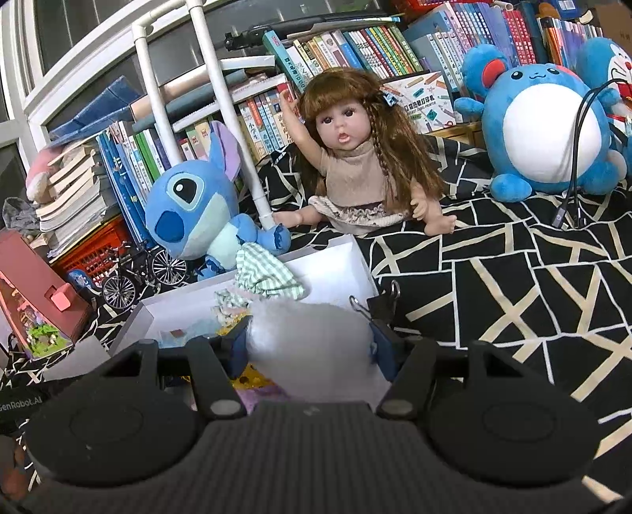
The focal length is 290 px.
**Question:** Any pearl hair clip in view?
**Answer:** No.

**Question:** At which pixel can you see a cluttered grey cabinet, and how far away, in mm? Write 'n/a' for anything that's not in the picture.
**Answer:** n/a

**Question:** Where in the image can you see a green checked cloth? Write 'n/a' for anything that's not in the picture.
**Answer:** (269, 273)

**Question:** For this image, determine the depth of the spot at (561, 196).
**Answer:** The distance from the camera to the spot at (561, 196) is 287 millimetres.

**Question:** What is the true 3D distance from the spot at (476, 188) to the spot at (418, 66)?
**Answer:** The segment joining the spot at (476, 188) and the spot at (418, 66) has a length of 251 millimetres.

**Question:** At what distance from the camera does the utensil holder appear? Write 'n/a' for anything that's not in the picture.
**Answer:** n/a

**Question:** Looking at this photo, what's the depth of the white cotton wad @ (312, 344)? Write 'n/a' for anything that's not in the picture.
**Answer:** From the viewpoint of this photo, the white cotton wad @ (312, 344) is 115 millimetres away.

